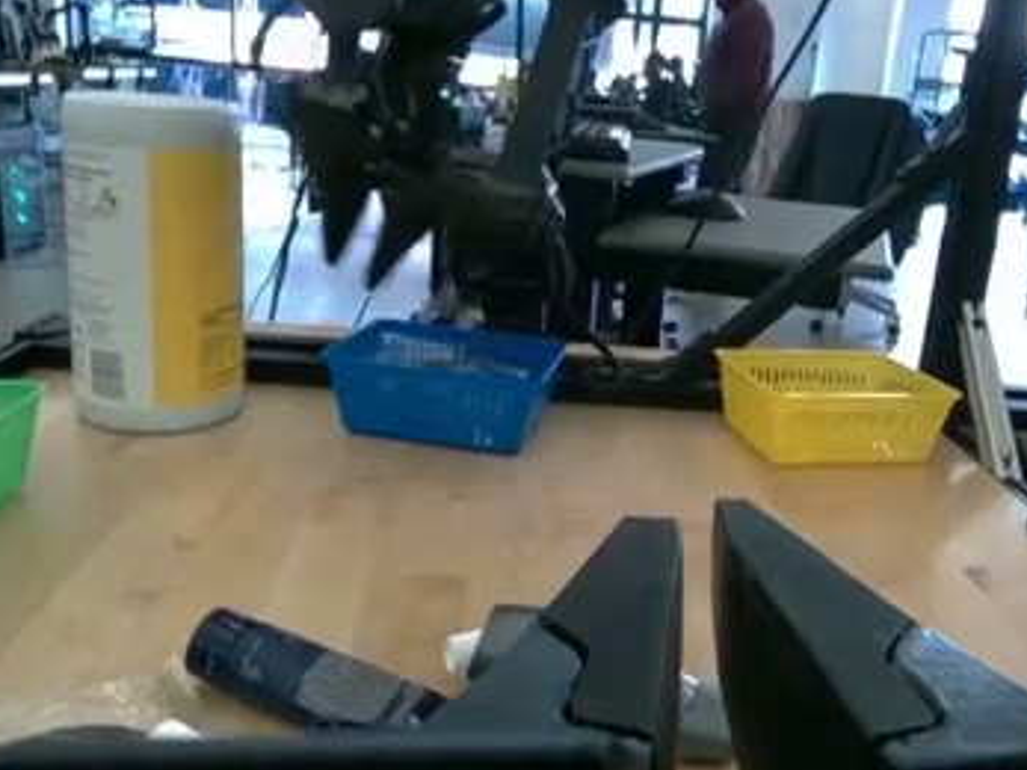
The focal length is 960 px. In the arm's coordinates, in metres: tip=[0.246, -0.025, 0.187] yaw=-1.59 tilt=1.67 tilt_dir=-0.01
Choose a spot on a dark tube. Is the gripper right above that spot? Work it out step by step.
Dark tube: at (309, 670)
Spot straight below the gripper: below the picture
Offset right in the picture ≈ -0.107 m
Offset up in the picture ≈ 0.221 m
Picture right, in the arm's axes = (cos(yaw), sin(yaw)) = (cos(-1.59), sin(-1.59)) = (-0.019, -1.000)
Picture up, in the arm's axes = (-sin(yaw), cos(yaw)) = (1.000, -0.019)
Move = offset right * picture right + offset up * picture up = -0.107 * (-0.019, -1.000) + 0.221 * (1.000, -0.019) = (0.223, 0.103) m
Target = tip + move = (0.246, -0.025) + (0.223, 0.103) = (0.469, 0.078) m
Distance to move = sqrt(0.223^2 + 0.103^2) = 0.246 m
Lined up (within 0.02 m)? 0.246 >= 0.02, so no
